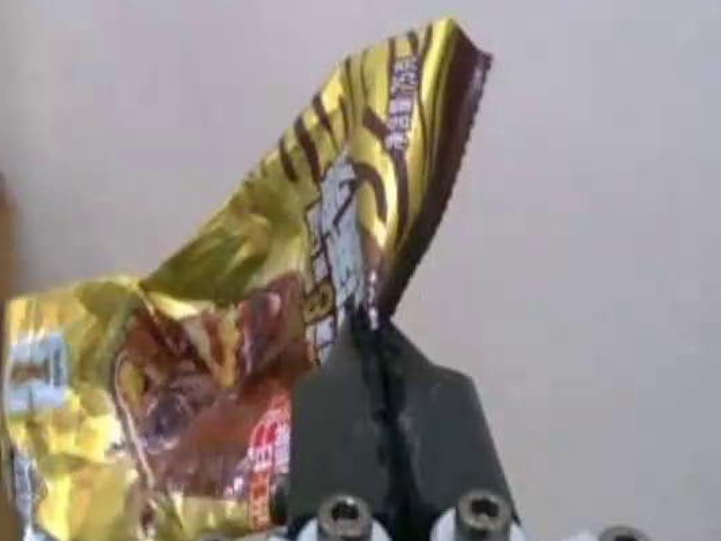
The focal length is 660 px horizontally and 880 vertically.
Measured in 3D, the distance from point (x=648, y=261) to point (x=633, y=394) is 10 centimeters.
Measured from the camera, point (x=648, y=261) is 65 centimeters away.
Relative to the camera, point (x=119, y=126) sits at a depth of 74 centimeters.
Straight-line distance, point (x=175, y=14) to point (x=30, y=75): 19 centimeters.
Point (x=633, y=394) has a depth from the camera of 65 centimeters.
